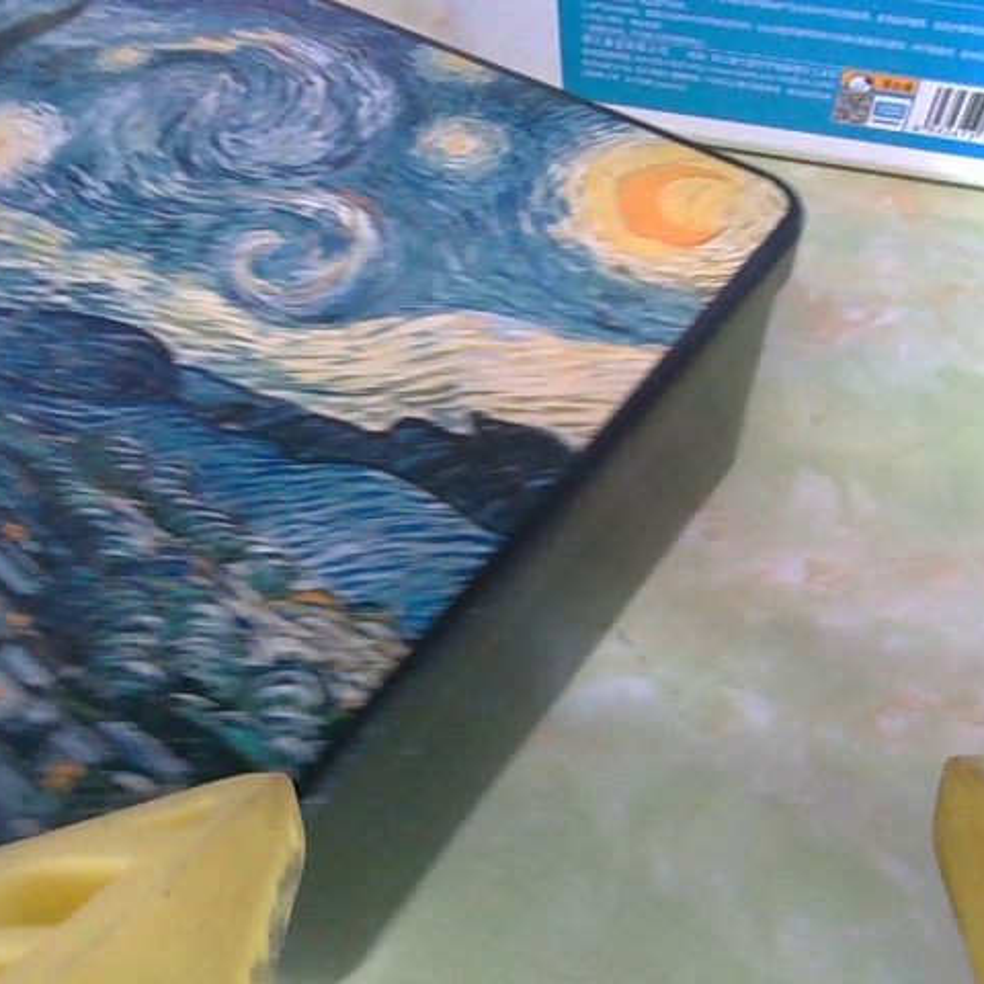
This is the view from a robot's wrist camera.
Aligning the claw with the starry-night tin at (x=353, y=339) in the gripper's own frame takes 1.8 inches left and 1.5 inches up.
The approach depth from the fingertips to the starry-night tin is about 2.8 inches.
